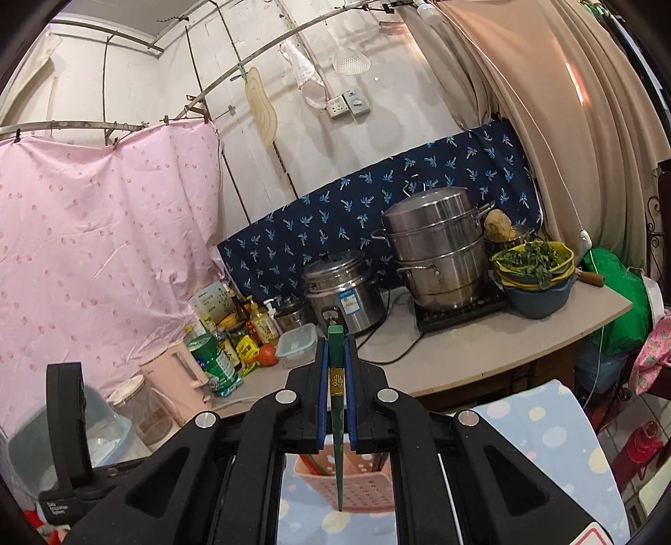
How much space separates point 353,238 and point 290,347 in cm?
49.5

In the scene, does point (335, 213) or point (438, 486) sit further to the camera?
point (335, 213)

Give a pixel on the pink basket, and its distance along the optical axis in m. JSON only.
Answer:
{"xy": [361, 486], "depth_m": 0.273}

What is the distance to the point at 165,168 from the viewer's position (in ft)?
2.836

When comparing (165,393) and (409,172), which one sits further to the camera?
(409,172)

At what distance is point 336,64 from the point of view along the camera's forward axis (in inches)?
28.66

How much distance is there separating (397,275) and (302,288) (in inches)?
17.45

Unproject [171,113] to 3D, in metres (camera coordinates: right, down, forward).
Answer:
(-0.895, -0.907, 0.970)

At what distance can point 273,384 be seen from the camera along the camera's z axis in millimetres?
769

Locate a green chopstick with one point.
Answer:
(338,436)

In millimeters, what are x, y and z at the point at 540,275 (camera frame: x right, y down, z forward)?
(450, -14, 448)

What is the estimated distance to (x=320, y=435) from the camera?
0.218 ft

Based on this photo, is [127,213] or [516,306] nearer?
[516,306]

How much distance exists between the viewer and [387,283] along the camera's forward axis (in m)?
1.116

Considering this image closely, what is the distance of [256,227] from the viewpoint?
3.656ft

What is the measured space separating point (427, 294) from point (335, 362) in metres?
0.622

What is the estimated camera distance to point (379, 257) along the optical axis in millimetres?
1054

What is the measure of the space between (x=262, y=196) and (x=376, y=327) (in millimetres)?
808

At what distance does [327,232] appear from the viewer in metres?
1.054
